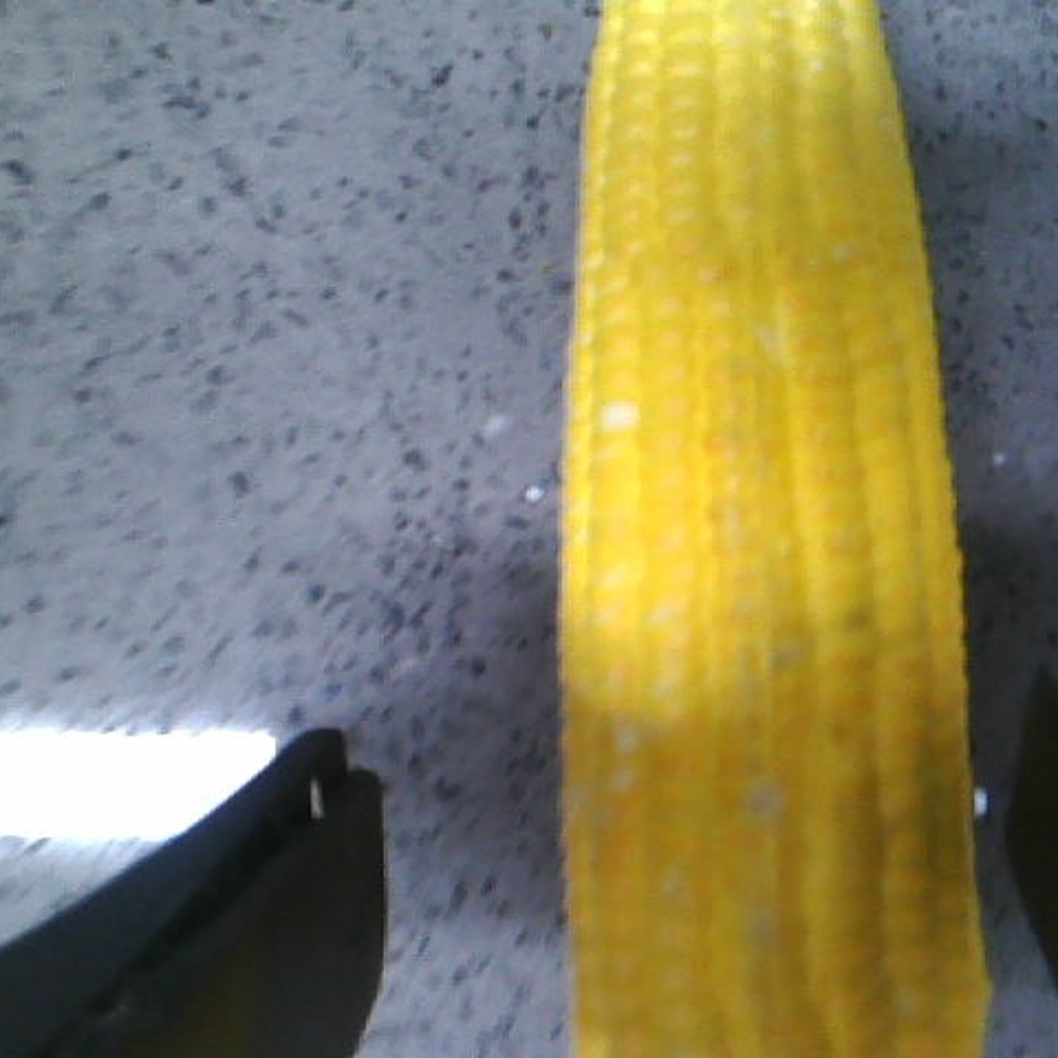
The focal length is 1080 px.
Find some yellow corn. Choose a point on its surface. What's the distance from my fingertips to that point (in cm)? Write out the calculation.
Where the fingertips would meet: pixel (697, 801), depth ≈ 11.7 cm
Yellow corn: pixel (768, 772), depth ≈ 11.7 cm
Ahead = object depth − fingertip depth = 11.7 − 11.7 = 0.0 cm
Right of the fingertips ≈ 0.8 cm
Down from the fingertips ≈ -0.3 cm
Total distance = √(ahead² + right² + down²) = √(0.0² + 0.8² + (-0.3)²) = 0.9 cm
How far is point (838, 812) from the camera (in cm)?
11.7
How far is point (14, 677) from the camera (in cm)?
15.5
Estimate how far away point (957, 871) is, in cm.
12.3
